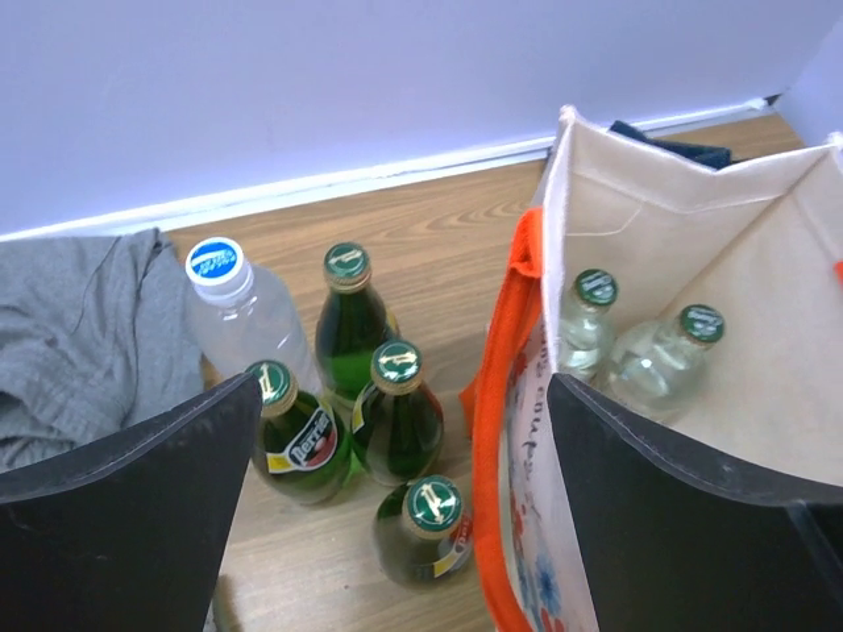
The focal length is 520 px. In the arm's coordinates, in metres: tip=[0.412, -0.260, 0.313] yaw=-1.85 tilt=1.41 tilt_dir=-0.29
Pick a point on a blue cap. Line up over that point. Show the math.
Blue cap: pixel (227, 294)
Spot straight below the gripper: (394, 507)
Offset right in the image ≈ -0.094 m
Offset up in the image ≈ 0.095 m
Image right, in the arm's axes = (cos(yaw), sin(yaw)) = (cos(-1.85), sin(-1.85)) = (-0.276, -0.961)
Image up, in the arm's axes = (-sin(yaw), cos(yaw)) = (0.961, -0.276)
Move = offset right · image right + offset up · image up = -0.094 · (-0.276, -0.961) + 0.095 · (0.961, -0.276) = (0.117, 0.064) m
New position = tip + move = (0.412, -0.260) + (0.117, 0.064) = (0.529, -0.196) m
Distance to move = √(0.117² + 0.064²) = 0.133 m
Already lined up (within 0.02 m)? 0.133 ≥ 0.02, so no
